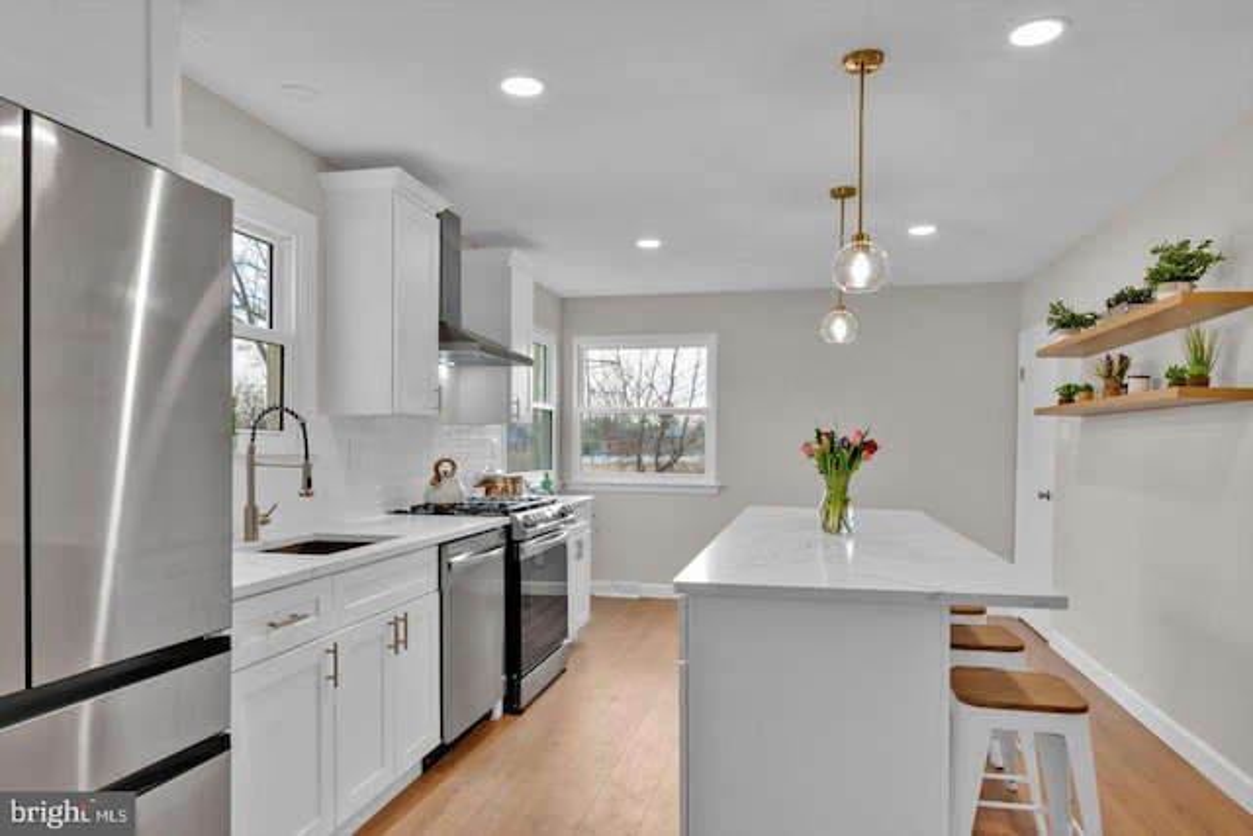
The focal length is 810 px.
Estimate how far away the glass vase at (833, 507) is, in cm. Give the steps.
Edge pixels: (833, 474), (836, 534)
Physical size: about 23.3 cm
Size in the image = sqrt((836 - 833)^2 + (534 - 474)^2) = 60 px
Depth = focal length * physical size / size in the image = 810 * 23.3 / 60 = 314.6 cm
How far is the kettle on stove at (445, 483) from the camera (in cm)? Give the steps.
Edge pixels: (445, 457), (445, 505)
Physical size: about 24.2 cm
Size in the image = 505 - 457 = 48 px
Depth = focal length * physical size / size in the image = 810 * 24.2 / 48 = 408.4 cm
